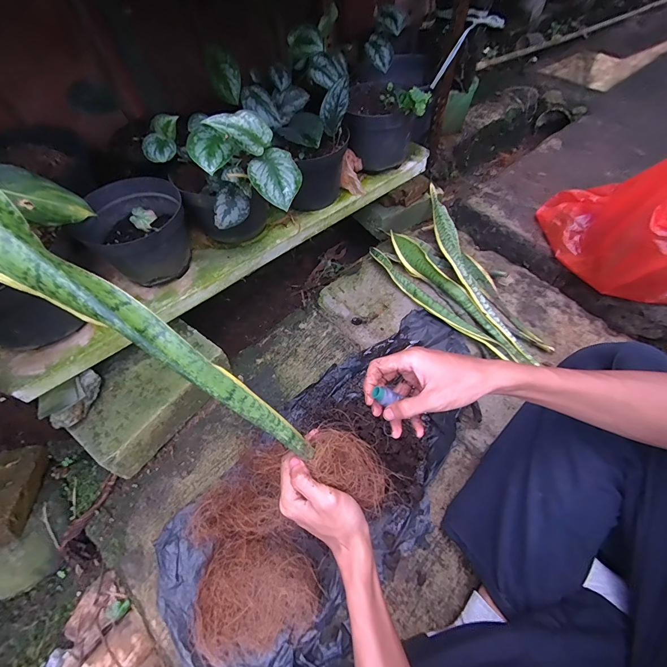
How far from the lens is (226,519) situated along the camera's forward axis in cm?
49.5

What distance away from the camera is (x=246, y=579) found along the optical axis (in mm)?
483

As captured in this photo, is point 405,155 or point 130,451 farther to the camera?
point 405,155

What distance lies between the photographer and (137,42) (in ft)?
2.485

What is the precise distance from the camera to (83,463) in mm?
630

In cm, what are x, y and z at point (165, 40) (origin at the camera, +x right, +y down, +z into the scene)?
(-37.9, -66.1, 77.9)

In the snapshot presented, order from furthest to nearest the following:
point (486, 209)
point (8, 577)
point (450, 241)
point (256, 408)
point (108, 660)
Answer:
point (486, 209) > point (450, 241) > point (8, 577) > point (108, 660) > point (256, 408)

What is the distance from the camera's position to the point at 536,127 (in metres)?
1.466

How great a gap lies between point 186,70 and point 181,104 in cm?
7.2

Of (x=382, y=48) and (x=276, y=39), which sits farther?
(x=276, y=39)

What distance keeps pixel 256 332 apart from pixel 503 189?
84.9cm

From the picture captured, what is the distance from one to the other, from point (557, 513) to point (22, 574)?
0.792 m

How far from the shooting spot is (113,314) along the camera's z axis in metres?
0.235

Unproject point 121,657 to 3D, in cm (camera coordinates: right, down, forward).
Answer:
(-30.1, 45.9, 48.8)

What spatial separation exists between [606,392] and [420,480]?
0.331 metres

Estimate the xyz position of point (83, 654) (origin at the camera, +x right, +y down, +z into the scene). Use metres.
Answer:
(-0.366, 0.471, 0.505)

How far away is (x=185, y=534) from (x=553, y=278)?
995 mm

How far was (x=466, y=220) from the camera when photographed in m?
1.013

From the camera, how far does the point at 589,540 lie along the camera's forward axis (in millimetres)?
411

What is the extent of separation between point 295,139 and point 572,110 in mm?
1318

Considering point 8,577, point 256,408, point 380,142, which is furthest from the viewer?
point 380,142

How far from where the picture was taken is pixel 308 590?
46.7cm

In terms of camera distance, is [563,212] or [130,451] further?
[563,212]
